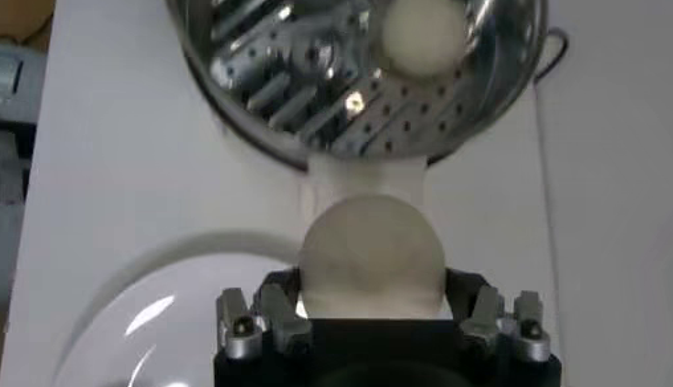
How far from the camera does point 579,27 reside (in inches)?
23.36

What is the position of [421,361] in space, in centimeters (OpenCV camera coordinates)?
(2.8, 5.5, 14.4)

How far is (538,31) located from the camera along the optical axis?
322mm

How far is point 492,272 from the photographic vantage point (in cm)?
51.2

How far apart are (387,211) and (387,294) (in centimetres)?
4.3

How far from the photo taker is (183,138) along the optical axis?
1.613 ft

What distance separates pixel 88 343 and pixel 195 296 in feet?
0.340

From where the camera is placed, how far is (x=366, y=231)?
227mm

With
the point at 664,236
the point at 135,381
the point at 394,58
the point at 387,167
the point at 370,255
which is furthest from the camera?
the point at 664,236

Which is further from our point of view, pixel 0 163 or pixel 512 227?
pixel 0 163

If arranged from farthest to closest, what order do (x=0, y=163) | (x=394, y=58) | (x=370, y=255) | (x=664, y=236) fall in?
(x=0, y=163)
(x=664, y=236)
(x=394, y=58)
(x=370, y=255)

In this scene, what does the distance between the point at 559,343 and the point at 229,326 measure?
0.478m

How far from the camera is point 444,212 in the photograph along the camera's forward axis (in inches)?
20.31

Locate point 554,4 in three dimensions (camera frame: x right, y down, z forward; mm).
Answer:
(311, -269, 594)

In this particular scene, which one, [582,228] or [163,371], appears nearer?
[163,371]

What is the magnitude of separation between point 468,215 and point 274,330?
40.6cm

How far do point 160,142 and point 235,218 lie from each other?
0.118 m

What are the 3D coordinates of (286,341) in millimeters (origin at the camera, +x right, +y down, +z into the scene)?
(-17, 50, 149)

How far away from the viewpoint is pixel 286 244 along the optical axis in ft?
1.596

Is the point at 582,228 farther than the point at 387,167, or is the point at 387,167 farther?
the point at 582,228

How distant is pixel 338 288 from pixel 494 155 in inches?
15.25

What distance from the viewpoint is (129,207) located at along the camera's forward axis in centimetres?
47.1

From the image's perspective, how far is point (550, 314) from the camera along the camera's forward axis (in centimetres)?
51.3
